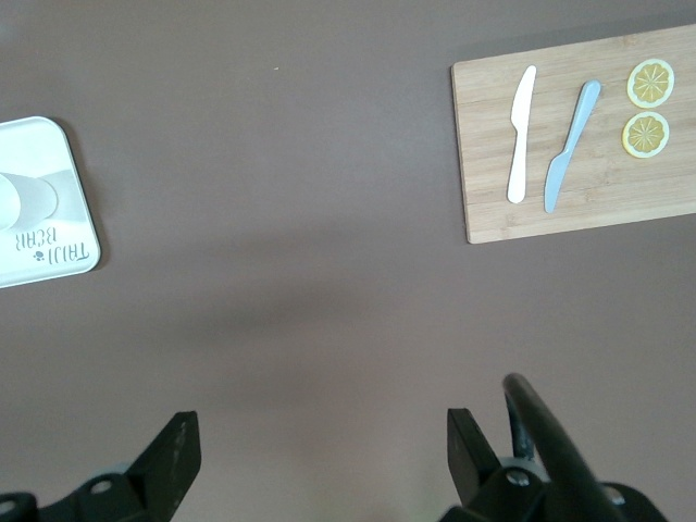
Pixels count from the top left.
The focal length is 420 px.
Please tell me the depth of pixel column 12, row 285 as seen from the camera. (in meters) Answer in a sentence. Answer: The camera's distance to pixel column 12, row 285 comes out to 0.623 m.
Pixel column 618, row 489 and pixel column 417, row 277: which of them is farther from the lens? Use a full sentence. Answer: Out of pixel column 618, row 489 and pixel column 417, row 277, the one further from the camera is pixel column 417, row 277.
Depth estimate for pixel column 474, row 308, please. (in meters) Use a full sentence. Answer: Pixel column 474, row 308 appears at a camera distance of 0.613 m.
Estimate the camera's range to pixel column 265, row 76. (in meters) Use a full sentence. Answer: Pixel column 265, row 76 lies at roughly 0.559 m from the camera.
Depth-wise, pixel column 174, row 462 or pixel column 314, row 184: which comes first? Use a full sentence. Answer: Between pixel column 174, row 462 and pixel column 314, row 184, the one closer to the camera is pixel column 174, row 462.
